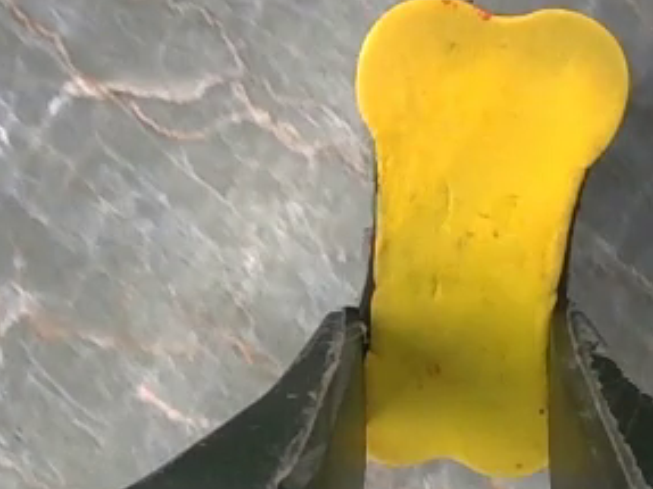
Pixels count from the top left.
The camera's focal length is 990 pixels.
- farther from camera: the point at (324, 340) than the point at (624, 474)? (Y/N)
= Y
- What is the distance between the point at (242, 485) and the point at (624, 474), measured point to point? [m]
= 0.033
- Looking at this photo, what's the depth of the point at (399, 205)? [m]
= 0.139
- Which one is less deep in the scene, the point at (551, 196) or the point at (242, 485)?
= point at (242, 485)
- Compared to the point at (356, 319), how much farther from the lens is the point at (635, 89)? [m]
= 0.041
- How much is the distance from the point at (399, 205) to the point at (635, 89)? [m]
= 0.070
